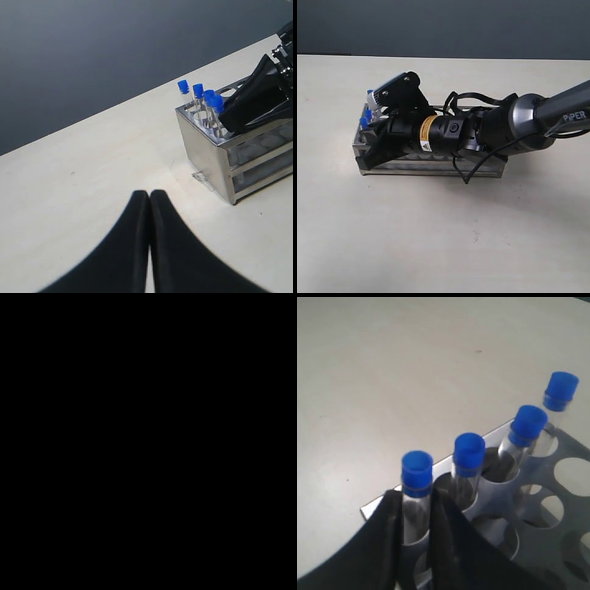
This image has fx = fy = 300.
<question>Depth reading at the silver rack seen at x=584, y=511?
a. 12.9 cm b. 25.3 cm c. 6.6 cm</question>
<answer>a</answer>
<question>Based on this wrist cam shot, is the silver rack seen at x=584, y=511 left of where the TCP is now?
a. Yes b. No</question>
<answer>b</answer>
